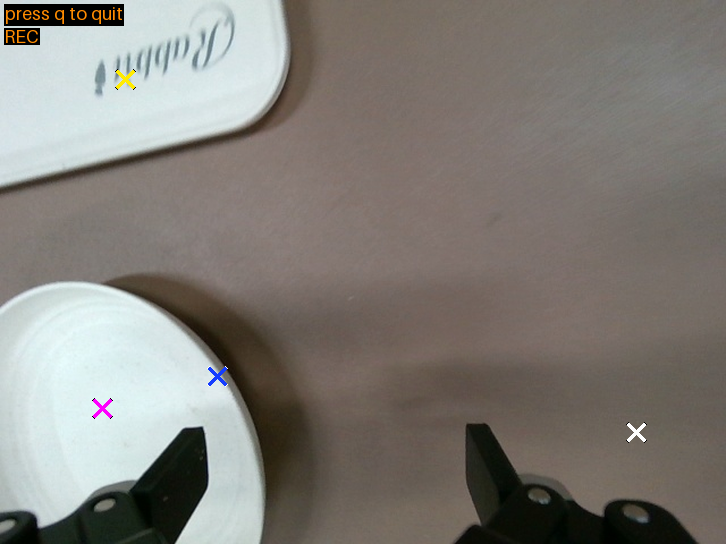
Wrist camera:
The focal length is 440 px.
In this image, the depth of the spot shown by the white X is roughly 179 mm.
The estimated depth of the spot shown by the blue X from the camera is 202 mm.
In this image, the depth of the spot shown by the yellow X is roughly 212 mm.
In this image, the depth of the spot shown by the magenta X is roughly 239 mm.
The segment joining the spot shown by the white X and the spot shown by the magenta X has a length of 263 mm.
